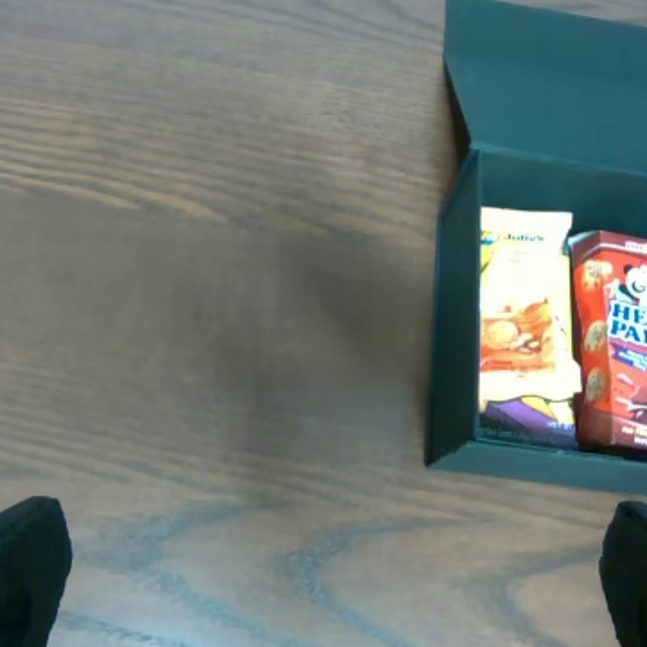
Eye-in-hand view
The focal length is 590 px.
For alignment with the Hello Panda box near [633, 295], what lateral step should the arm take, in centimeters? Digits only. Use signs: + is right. 18.6
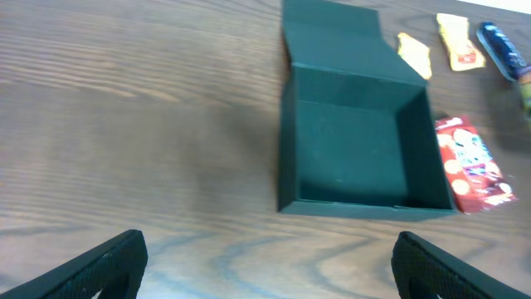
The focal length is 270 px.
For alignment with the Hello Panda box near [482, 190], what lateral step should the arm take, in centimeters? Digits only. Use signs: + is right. 30.2
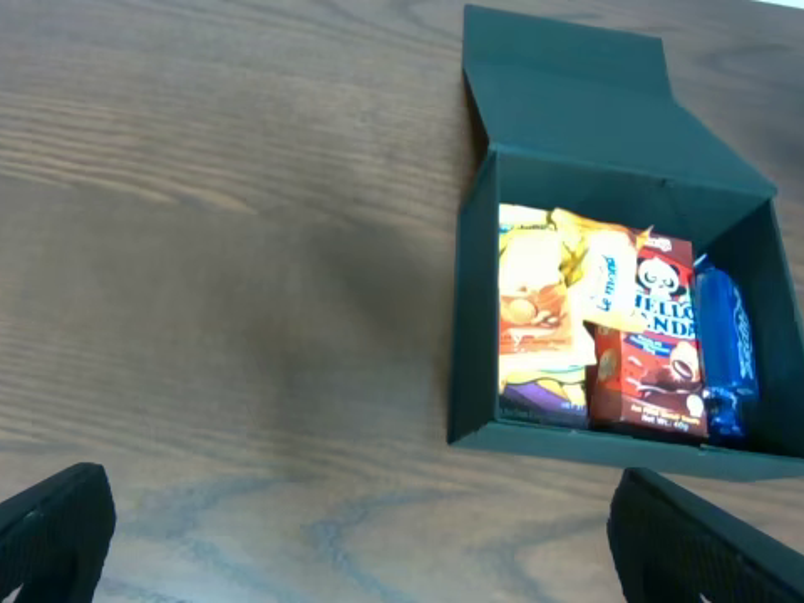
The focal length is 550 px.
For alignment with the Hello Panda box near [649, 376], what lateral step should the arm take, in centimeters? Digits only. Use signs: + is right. 18.0
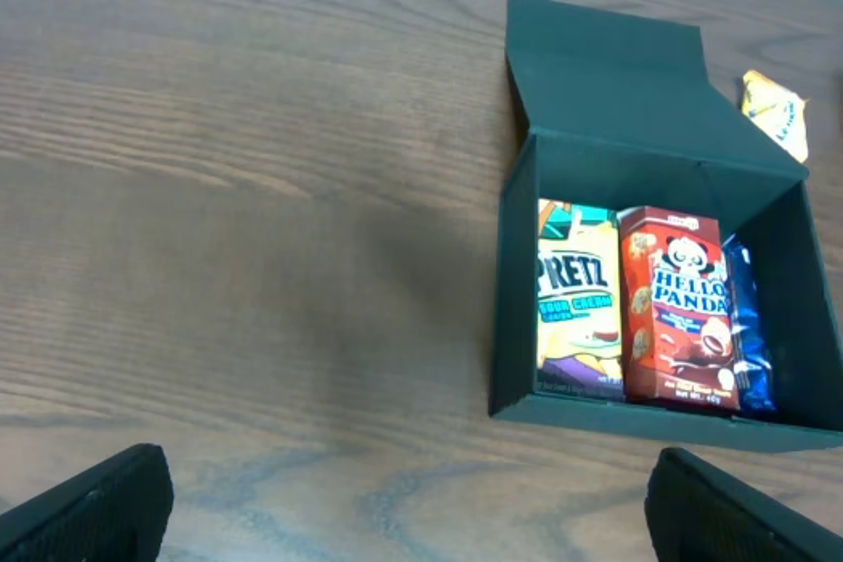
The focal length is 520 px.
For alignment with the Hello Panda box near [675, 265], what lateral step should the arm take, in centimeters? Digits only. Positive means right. 18.5
